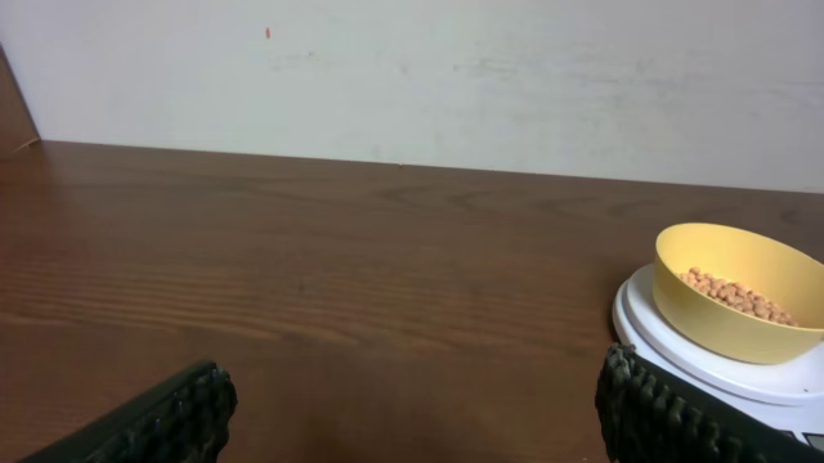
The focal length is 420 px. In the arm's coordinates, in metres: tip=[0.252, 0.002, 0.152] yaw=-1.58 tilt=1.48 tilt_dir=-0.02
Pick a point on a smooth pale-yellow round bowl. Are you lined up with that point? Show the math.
Smooth pale-yellow round bowl: at (744, 257)
Where the gripper would land if lowered straight down: below the picture
Gap right in the picture ≈ 0.272 m
Gap up in the picture ≈ 0.211 m
Picture right, in the arm's axes = (cos(yaw), sin(yaw)) = (cos(-1.58), sin(-1.58)) = (-0.009, -1.000)
Picture up, in the arm's axes = (-sin(yaw), cos(yaw)) = (1.000, -0.009)
Move = gap right × picture right + gap up × picture up = 0.272 × (-0.009, -1.000) + 0.211 × (1.000, -0.009) = (0.209, -0.274) m
New position = tip + move = (0.252, 0.002) + (0.209, -0.274) = (0.461, -0.272) m
Length of the move = √(0.209² + (-0.274)²) = 0.345 m
Lined up (within 0.02 m)? 0.345 ≥ 0.02, so no
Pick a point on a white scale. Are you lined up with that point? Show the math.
White scale: at (774, 391)
Where the gripper would land if lowered straight down: below the picture
Gap right in the picture ≈ 0.237 m
Gap up in the picture ≈ 0.107 m
Picture right, in the arm's axes = (cos(yaw), sin(yaw)) = (cos(-1.58), sin(-1.58)) = (-0.009, -1.000)
Picture up, in the arm's axes = (-sin(yaw), cos(yaw)) = (1.000, -0.009)
Move = gap right × picture right + gap up × picture up = 0.237 × (-0.009, -1.000) + 0.107 × (1.000, -0.009) = (0.105, -0.238) m
New position = tip + move = (0.252, 0.002) + (0.105, -0.238) = (0.357, -0.236) m
Length of the move = √(0.105² + (-0.238)²) = 0.260 m
Lined up (within 0.02 m)? 0.260 ≥ 0.02, so no
